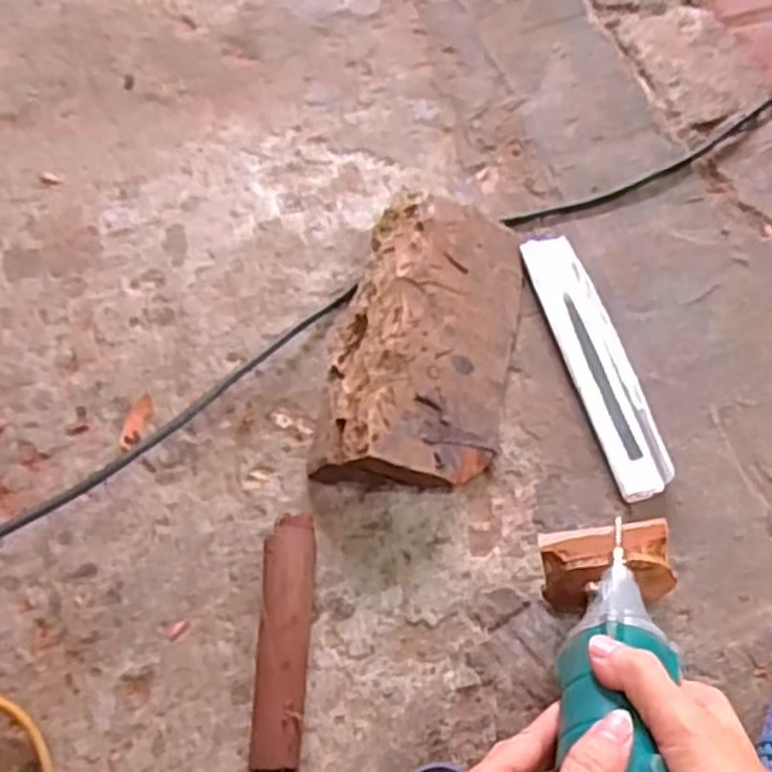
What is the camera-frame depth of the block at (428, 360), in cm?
58.6
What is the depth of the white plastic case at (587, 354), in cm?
60.7
